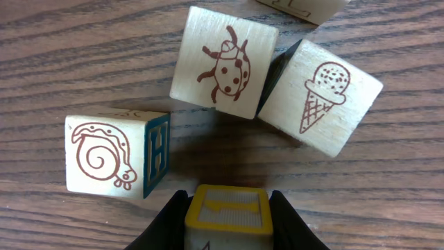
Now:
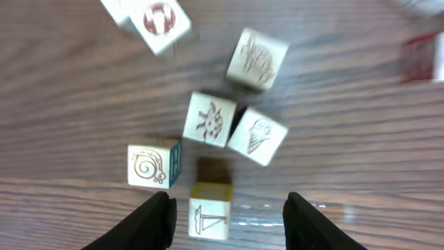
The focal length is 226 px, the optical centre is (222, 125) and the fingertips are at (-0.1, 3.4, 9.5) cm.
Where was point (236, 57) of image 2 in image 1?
out of view
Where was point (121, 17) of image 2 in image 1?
out of view
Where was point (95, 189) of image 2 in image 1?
[28, 196]
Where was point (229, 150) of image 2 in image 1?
[262, 126]
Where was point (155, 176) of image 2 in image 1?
[116, 175]
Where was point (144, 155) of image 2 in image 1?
[96, 136]
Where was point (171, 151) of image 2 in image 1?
[147, 128]
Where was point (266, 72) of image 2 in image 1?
out of view
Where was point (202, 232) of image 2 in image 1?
out of view
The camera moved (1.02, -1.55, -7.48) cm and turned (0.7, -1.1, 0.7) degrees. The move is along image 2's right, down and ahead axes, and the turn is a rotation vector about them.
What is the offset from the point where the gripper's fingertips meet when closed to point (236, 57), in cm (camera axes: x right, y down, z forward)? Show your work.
Match in image 1: out of view, so can't triangulate
Depth by eye ≈ 14.1 cm
Right of the camera = (x − centre x) × depth ÷ focal length = (236 − 222) × 14.1 ÷ 226 = 0.9 cm
Down from the camera = (y − centre y) × depth ÷ focal length = (57 − 125) × 14.1 ÷ 226 = -4.2 cm
Offset = (right, down, depth) − fingertips = (0.9, -4.2, 14.1) − (-0.1, 3.4, 9.5) = (1.0, -7.6, 4.6) cm
Between the fingers? no
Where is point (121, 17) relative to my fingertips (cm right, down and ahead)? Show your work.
Match in image 1: out of view, so can't triangulate
Depth by eye ≈ 14.4 cm
Right of the camera = (x − centre x) × depth ÷ focal length = (121 − 222) × 14.4 ÷ 226 = -6.4 cm
Down from the camera = (y − centre y) × depth ÷ focal length = (17 − 125) × 14.4 ÷ 226 = -6.9 cm
Offset = (right, down, depth) − fingertips = (-6.4, -6.9, 14.4) − (-0.1, 3.4, 9.5) = (-6.3, -10.3, 4.9) cm
Between the fingers? no
